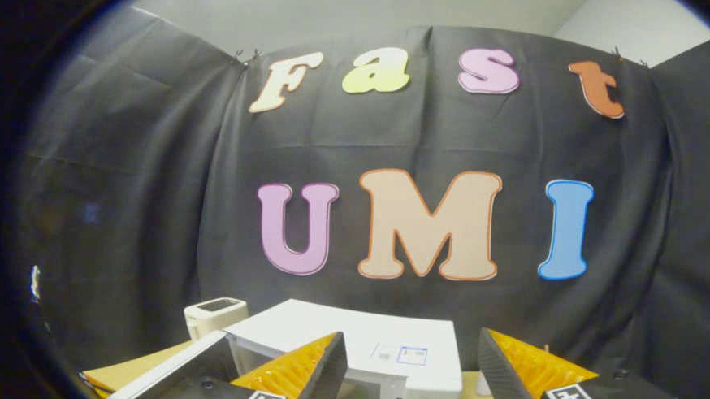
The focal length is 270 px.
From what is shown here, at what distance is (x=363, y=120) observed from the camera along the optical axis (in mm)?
737

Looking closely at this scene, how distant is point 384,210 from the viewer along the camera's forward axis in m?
0.662

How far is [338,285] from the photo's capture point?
676mm

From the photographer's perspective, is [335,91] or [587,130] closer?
[587,130]

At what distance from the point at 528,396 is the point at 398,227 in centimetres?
59.6

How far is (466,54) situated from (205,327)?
123.8cm

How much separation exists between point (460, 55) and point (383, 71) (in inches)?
10.26

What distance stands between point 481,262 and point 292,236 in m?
0.532

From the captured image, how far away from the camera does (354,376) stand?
0.945 feet

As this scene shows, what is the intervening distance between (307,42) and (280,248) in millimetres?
942

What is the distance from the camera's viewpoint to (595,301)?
1.396 ft

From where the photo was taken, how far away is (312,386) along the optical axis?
80 mm

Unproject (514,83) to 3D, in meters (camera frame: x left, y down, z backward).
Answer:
(-0.449, -0.420, -0.599)

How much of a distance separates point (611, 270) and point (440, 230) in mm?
531

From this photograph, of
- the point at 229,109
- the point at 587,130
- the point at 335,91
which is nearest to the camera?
the point at 587,130

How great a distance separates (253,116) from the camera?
0.886m

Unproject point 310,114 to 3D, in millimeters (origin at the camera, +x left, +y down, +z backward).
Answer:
(155, -316, -802)

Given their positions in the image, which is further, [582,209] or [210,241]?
[210,241]

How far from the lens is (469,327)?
543mm

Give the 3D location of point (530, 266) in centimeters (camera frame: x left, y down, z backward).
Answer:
(-43.3, 18.7, -51.7)

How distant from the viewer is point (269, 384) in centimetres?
7.8

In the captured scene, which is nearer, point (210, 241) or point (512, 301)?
point (512, 301)

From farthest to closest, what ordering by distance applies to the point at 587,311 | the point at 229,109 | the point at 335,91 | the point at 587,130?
1. the point at 229,109
2. the point at 335,91
3. the point at 587,130
4. the point at 587,311
